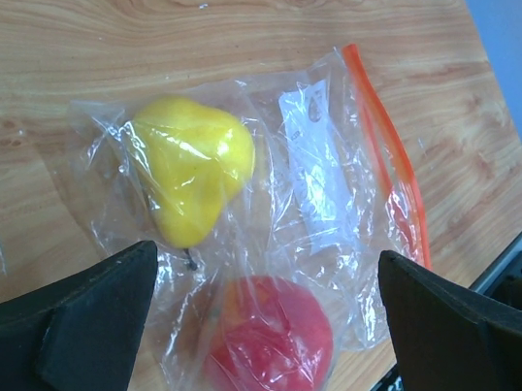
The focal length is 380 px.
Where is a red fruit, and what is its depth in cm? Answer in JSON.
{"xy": [267, 362], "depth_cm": 19.2}
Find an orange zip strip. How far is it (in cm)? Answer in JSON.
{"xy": [369, 102], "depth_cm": 30.3}
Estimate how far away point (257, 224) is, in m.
0.294
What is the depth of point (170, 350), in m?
0.237
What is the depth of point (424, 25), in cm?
52.3
